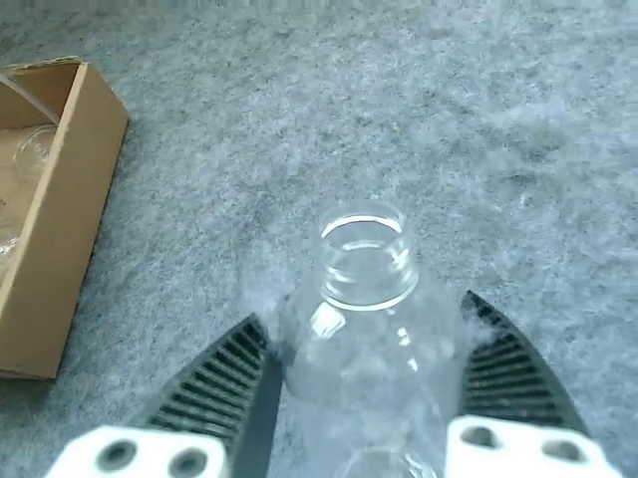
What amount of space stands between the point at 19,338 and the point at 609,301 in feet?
0.770

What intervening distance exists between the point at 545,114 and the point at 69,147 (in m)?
0.223

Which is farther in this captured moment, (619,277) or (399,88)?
(399,88)

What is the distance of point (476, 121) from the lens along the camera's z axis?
217 millimetres

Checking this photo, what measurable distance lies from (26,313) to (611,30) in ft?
0.990

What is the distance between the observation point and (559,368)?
16.7 cm

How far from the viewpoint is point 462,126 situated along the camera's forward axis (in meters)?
0.218

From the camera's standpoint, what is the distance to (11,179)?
0.260 metres

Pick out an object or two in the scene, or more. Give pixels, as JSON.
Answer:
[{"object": "clear bottle", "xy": [365, 298]}]

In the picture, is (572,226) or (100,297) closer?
(572,226)

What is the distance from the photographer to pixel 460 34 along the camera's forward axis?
0.792ft

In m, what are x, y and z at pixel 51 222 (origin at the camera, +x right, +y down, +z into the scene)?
(-0.118, -0.007, 0.199)

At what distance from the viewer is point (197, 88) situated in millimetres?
263

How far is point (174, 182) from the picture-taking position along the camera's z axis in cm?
23.8

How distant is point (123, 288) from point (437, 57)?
19.8 cm

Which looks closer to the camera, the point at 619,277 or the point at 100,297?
the point at 619,277

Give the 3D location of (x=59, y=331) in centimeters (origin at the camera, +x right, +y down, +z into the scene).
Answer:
(-11.8, 4.3, 20.6)

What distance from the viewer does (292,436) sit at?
0.176 meters
